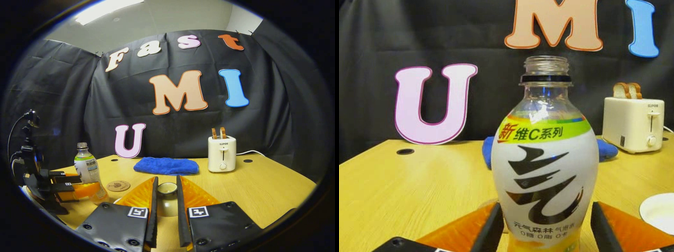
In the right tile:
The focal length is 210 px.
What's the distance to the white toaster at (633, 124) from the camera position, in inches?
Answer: 17.3
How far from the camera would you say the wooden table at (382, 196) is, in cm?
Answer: 29.2
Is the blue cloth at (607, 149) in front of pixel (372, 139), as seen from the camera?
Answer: yes
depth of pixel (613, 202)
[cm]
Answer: 25.9
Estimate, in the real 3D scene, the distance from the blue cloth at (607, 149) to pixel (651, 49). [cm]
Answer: 56.0
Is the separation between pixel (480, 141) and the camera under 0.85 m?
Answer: yes
